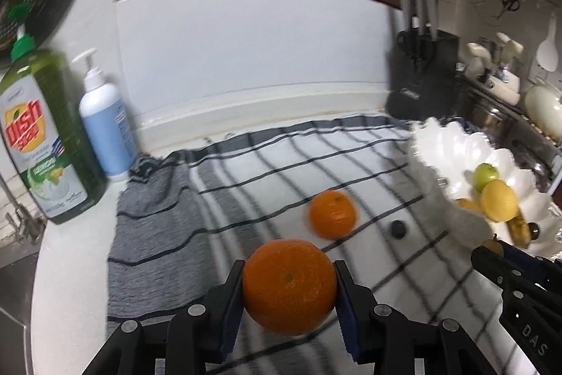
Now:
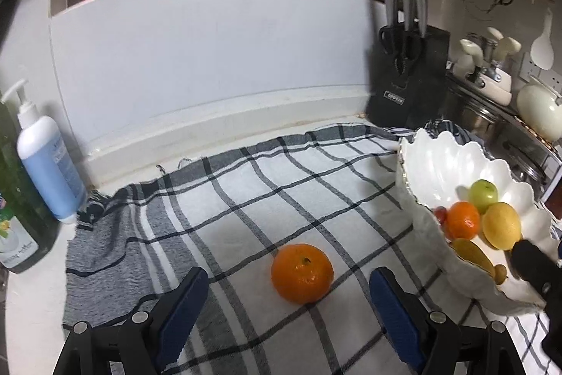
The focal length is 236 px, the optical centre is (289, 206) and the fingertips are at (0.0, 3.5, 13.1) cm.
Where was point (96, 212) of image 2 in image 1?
[151, 168]
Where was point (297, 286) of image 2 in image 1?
[331, 220]
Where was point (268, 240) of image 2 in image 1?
[304, 194]
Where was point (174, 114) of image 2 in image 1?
[221, 96]
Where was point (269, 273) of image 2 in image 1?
[305, 217]
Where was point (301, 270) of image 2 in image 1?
[334, 206]
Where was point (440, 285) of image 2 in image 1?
[447, 242]
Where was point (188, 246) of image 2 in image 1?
[236, 196]
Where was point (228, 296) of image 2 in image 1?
[271, 233]
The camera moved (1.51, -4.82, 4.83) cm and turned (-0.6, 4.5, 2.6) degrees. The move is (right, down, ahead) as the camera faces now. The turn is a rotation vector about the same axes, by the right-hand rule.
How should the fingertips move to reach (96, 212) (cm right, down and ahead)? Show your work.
Same point in image 1: (151, 168)
Lens distortion: too large to triangulate
Estimated depth ≈ 19.0 cm
Right of the camera ≈ -20.6 cm
Down from the camera ≈ 0.7 cm
Offset = (right, down, depth) - fingertips = (-20.6, 0.7, 19.0) - (0.0, 3.5, 13.1) = (-20.6, -2.8, 5.9) cm
Would the fingertips close on that exact spot? no
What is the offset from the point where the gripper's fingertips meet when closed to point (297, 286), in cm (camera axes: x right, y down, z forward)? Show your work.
Same point in image 1: (331, 220)
Lens distortion: small
With the camera's turn undone = (331, 220) rotated by (0.6, -4.5, -2.6) degrees = (313, 216)
Disparity in y = 216 - 286 = -70 px
Pixels from centre = 216 - 206 = 10 px
Depth = (focal length * move down - pixels from centre * move ahead) / disparity = (236 * (-4.82) - 10 * 4.83) / (-70) = (-1137.52 - 48.3) / (-70) = -1185.82 / (-70) = 16.9 cm
Right of the camera ≈ 0.6 cm
Down from the camera ≈ 6.0 cm
Offset = (right, down, depth) - fingertips = (0.6, 6.0, 16.9) - (0.0, 3.5, 13.1) = (0.6, 2.5, 3.8) cm
Would the fingertips close on that exact spot? no
